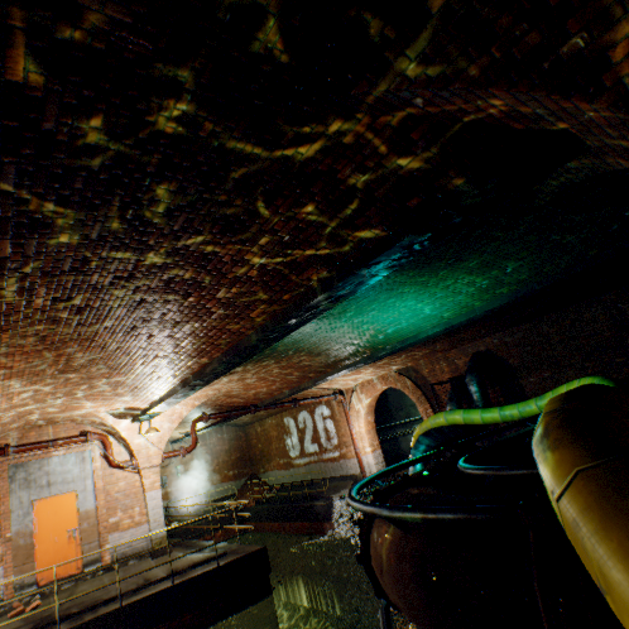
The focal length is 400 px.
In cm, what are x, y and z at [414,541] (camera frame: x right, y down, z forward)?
(68, 156, 274)

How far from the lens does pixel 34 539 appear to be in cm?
999

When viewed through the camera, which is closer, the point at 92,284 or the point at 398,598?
the point at 398,598

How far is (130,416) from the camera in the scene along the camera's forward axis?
11310 mm

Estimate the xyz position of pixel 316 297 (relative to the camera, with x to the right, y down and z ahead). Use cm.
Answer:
(1, -21, 528)

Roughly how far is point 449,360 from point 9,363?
1310 cm

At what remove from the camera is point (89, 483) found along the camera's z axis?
441 inches

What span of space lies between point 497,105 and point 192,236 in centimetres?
279

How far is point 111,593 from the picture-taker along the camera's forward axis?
31.9ft

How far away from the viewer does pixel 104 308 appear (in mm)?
5054

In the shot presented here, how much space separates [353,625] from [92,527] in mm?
10574

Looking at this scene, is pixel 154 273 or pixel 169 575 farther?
pixel 169 575

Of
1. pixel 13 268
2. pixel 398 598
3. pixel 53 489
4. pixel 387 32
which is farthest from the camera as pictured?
pixel 53 489

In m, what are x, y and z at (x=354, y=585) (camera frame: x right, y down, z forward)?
(1.51, 10.48, 15.24)

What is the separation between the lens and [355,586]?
1519cm

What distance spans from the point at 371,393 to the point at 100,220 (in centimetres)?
1552

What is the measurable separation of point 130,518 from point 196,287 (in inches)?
395

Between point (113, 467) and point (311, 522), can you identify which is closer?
point (113, 467)

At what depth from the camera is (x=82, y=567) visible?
10.4 metres

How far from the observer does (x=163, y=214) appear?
11.8ft

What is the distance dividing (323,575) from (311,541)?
137 cm

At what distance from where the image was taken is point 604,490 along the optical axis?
1.38 m

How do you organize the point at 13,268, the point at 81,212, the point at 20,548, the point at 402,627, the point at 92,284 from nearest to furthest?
the point at 81,212 < the point at 13,268 < the point at 92,284 < the point at 20,548 < the point at 402,627
